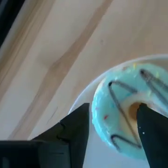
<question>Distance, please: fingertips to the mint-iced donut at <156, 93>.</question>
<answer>3.1 centimeters</answer>
